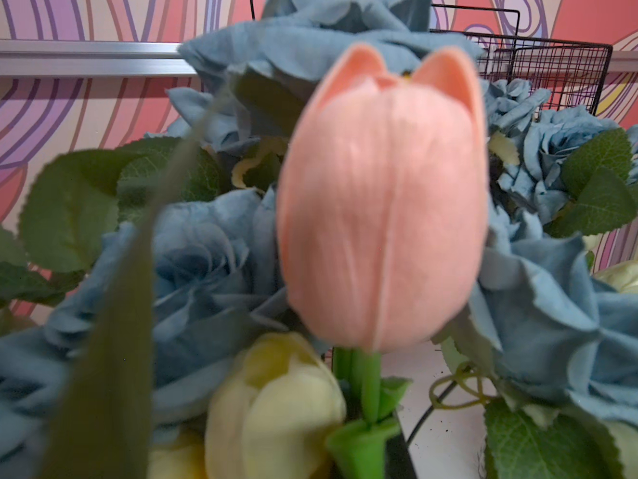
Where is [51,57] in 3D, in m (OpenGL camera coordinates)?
(-0.260, 0.170, -0.364)

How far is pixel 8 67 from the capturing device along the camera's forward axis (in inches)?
14.20

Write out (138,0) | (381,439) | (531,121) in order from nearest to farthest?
(381,439) → (531,121) → (138,0)

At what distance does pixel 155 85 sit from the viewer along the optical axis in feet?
1.354

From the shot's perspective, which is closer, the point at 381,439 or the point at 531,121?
the point at 381,439

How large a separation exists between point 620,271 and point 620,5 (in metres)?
0.584

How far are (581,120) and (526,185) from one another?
61 millimetres

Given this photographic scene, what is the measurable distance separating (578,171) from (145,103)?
446 millimetres

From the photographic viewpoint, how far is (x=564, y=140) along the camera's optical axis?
187 mm

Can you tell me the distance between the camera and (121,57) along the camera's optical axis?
14.63 inches

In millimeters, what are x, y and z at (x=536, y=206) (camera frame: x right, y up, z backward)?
(133, 19, -178)

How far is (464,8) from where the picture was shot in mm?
447

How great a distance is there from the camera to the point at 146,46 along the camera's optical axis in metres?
0.370

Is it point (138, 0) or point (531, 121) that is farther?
point (138, 0)

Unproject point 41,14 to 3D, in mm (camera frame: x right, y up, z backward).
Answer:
(-276, 214, -372)

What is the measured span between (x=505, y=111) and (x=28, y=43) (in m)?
0.439

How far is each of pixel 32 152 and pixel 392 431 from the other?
490mm

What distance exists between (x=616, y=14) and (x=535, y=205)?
1.957 feet

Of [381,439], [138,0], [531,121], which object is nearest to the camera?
[381,439]

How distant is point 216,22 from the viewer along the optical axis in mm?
406

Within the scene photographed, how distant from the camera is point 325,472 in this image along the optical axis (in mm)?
73

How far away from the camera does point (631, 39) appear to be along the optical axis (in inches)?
19.67
